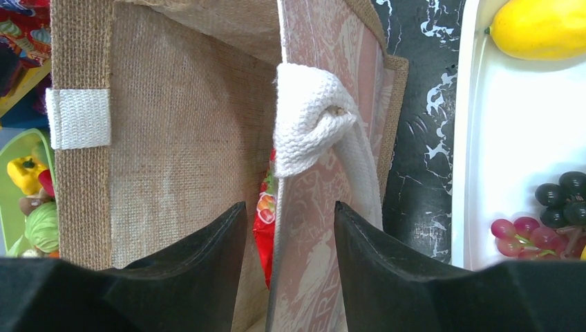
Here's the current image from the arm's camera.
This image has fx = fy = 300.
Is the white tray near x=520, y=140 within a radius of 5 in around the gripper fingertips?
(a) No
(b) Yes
a
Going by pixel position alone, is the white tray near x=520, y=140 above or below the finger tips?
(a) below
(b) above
b
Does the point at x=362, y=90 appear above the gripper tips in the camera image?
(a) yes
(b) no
a
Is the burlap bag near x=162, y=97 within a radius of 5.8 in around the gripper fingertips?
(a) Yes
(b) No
a
